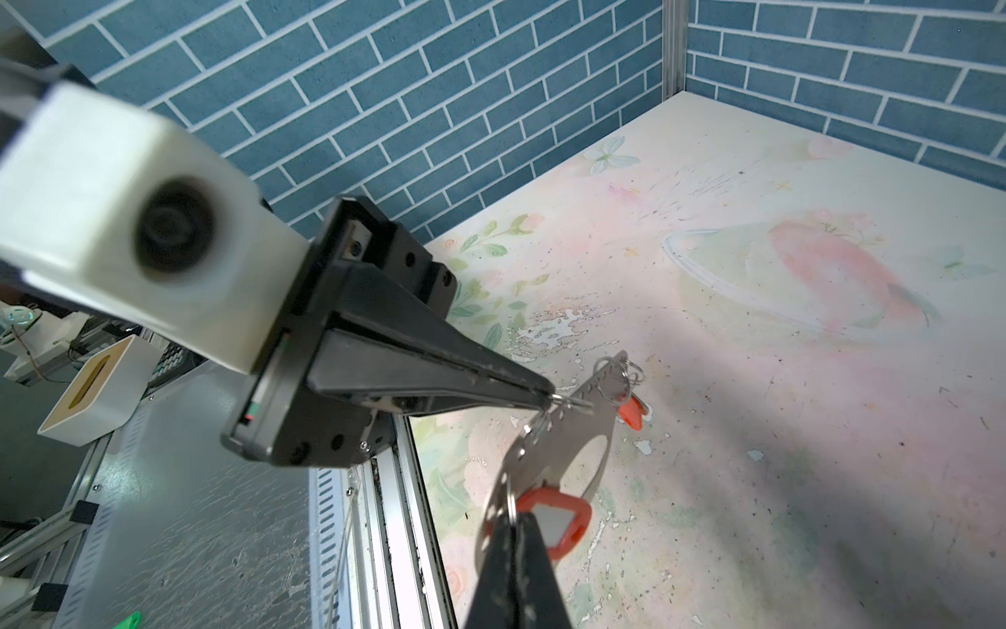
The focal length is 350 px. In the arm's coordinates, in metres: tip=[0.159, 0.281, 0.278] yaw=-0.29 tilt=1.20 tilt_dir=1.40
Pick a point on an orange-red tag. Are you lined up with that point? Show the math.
Orange-red tag: pixel (567, 514)
Where the gripper would land if it went straight down: (607, 614)
Offset right in the picture ≈ 0.011 m, ignoring height (the point only appears left of the landing spot because of the viewpoint)
Offset up in the picture ≈ 0.011 m
Picture right, in the arm's axes = (cos(yaw), sin(yaw)) = (cos(-0.29), sin(-0.29)) = (0.958, -0.286)
Picture up, in the arm's axes = (-sin(yaw), cos(yaw)) = (0.286, 0.958)
Move = offset right × picture right + offset up × picture up = 0.011 × (0.958, -0.286) + 0.011 × (0.286, 0.958) = (0.014, 0.007) m
Goal = tip + move = (0.159, 0.281) + (0.014, 0.007) = (0.173, 0.288) m
Length of the move = √(0.014² + 0.007²) = 0.016 m
Lined up (within 0.02 m)? 0.016 < 0.02, so yes
